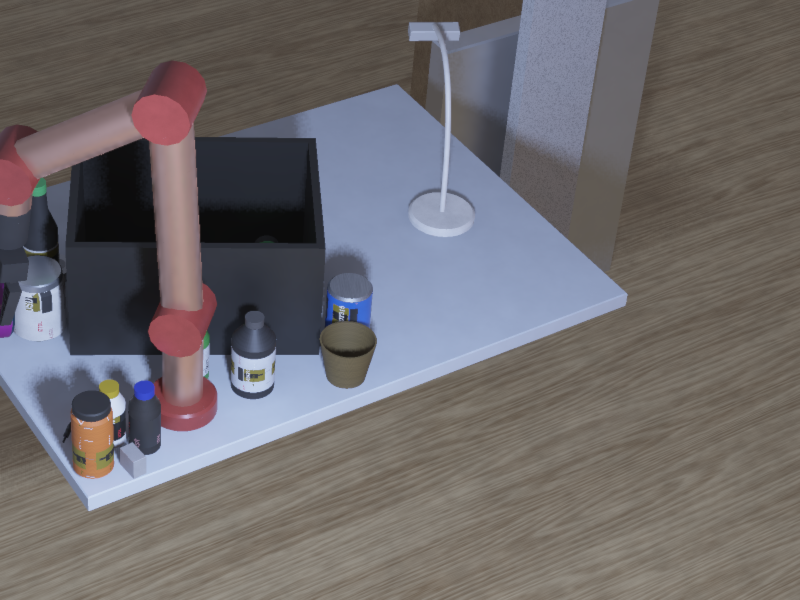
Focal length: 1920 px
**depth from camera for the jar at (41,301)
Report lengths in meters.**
3.04 meters

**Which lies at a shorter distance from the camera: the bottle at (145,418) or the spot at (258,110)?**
the bottle at (145,418)

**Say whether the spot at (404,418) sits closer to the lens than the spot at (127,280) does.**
no

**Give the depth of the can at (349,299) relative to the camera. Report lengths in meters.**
3.07 meters

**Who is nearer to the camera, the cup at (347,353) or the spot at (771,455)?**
the cup at (347,353)

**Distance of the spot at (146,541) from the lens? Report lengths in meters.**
3.91 meters

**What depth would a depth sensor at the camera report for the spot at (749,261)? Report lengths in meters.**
4.79 meters

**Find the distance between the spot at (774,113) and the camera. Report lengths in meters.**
5.32 meters

